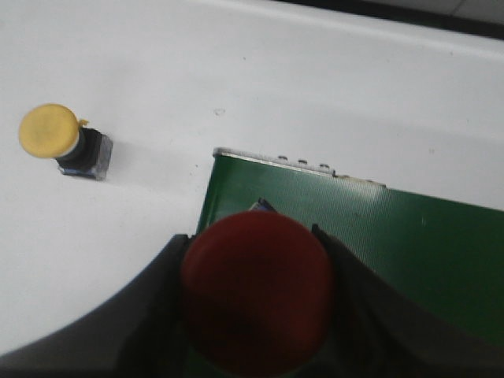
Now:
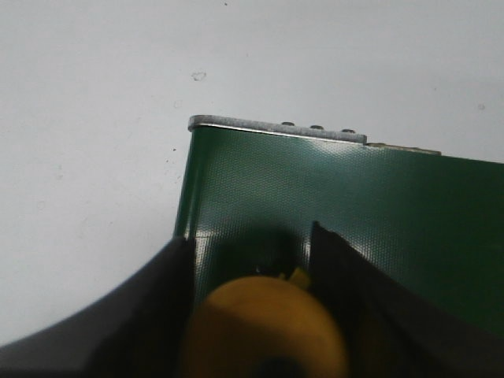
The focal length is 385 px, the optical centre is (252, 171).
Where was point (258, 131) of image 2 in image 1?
[262, 162]
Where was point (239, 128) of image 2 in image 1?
[248, 159]
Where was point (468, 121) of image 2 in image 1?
[422, 160]
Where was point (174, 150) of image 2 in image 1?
[197, 166]
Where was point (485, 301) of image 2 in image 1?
[409, 290]
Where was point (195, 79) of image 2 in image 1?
[216, 113]
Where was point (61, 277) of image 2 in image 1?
[106, 258]
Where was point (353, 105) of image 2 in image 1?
[336, 141]
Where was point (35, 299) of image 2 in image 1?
[85, 274]
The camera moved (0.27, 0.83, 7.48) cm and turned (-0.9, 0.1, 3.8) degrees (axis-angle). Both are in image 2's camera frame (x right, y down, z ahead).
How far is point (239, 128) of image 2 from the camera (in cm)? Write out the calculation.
Same point in image 1: (248, 159)
Lens distortion: small
Corrected for the turn = (248, 159) rotated by (0.9, -0.1, -3.8) degrees = (246, 153)
Disparity in y = 153 - 128 = 25 px
Pixels from centre = 153 - 171 = -18 px
Depth = (focal length · move down - pixels from centre · move ahead) / disparity = (385 · 0.83 - (-18) · 7.48) / 25 = (319.55 - (-134.64)) / 25 = 454.19 / 25 = 18.2 cm
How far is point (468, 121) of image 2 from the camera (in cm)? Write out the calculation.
Same point in image 1: (422, 160)
Lens distortion: small
Corrected for the turn = (422, 160) rotated by (0.9, -0.1, -3.8) degrees = (420, 143)
Disparity in x = 420 - 468 = -48 px
Pixels from centre = 420 - 252 = 168 px
Depth = (focal length · move right - pixels from centre · move ahead) / disparity = (385 · 0.27 - 168 · 7.48) / (-48) = (103.95 - 1256.64) / (-48) = -1152.69 / (-48) = 24.0 cm
